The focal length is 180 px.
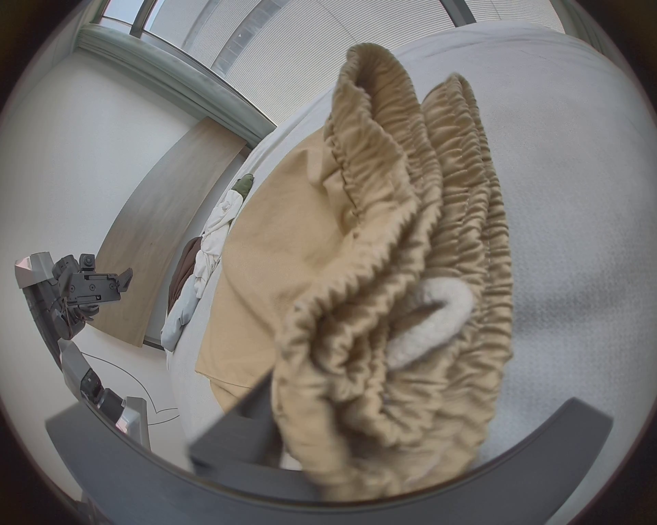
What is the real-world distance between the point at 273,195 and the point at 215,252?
12.01 inches

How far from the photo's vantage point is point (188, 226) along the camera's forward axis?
2.803 ft

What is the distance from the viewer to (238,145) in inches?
42.95

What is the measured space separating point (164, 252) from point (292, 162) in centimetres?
101.7

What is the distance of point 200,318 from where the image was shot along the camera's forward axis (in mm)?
296

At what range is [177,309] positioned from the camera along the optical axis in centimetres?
37.9

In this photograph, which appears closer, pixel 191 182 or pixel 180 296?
pixel 180 296

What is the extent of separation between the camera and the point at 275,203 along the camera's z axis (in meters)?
0.15

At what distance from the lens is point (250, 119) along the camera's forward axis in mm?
961

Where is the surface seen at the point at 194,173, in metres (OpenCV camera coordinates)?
(-0.826, -0.562, 0.870)

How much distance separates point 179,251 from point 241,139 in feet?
3.09

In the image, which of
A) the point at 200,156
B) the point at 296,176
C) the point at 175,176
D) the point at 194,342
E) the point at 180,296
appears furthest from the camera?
the point at 200,156

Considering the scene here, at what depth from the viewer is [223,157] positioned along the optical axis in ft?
3.31

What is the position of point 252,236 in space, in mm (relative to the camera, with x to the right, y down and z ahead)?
(-69, -25, 156)

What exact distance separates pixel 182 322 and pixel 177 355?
96 mm

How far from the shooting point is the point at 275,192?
147 mm

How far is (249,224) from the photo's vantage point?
159 mm

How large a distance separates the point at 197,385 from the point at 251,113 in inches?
57.21

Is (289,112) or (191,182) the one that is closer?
(191,182)

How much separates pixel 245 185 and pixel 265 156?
0.613 ft

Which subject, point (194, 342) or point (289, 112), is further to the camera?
point (289, 112)

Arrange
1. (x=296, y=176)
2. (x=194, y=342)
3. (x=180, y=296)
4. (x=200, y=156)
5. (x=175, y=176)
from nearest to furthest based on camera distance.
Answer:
1. (x=296, y=176)
2. (x=194, y=342)
3. (x=180, y=296)
4. (x=175, y=176)
5. (x=200, y=156)

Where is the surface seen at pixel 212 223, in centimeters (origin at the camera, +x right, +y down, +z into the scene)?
(-29.3, -10.3, 39.8)
